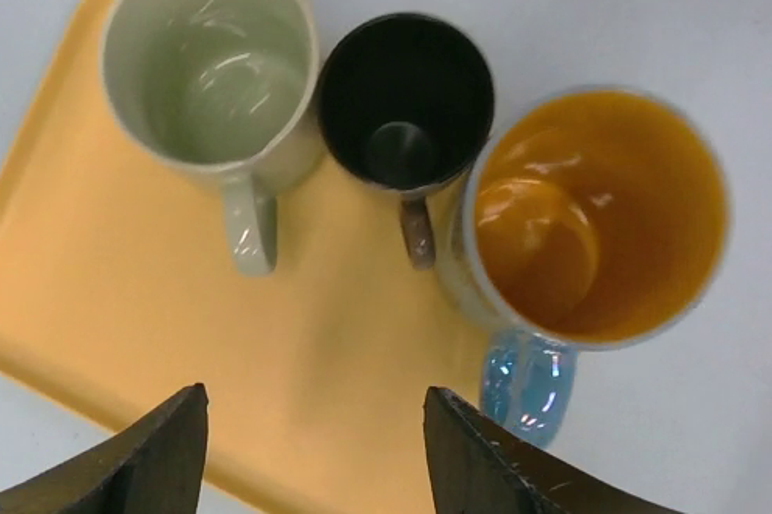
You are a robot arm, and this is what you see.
Forward distance along the tool axis, fingertips to the orange-lined mug at (593, 211) (centimeters)? Leave out the unit. Answer: 13.9
What's the lateral misalignment of the orange-lined mug at (593, 211) relative to the jaws (centimeters)? Leave out the unit. Positive means right. Answer: +12.8
Report the depth value at the pale green mug at (212, 70). Measure in centimeters. Leave out the unit. Answer: 31.0
If we only count the gripper's forward direction, how far is the black mug at (407, 102) from the fingertips (centimeters)? Leave out the unit. Answer: 17.4
In the left-right direction, how far is the black mug at (407, 102) from the fingers (centimeters)? Leave out the unit. Positive means right. Answer: +4.1
Checking alignment with the pale green mug at (212, 70): does the arm go left or right? Answer: left
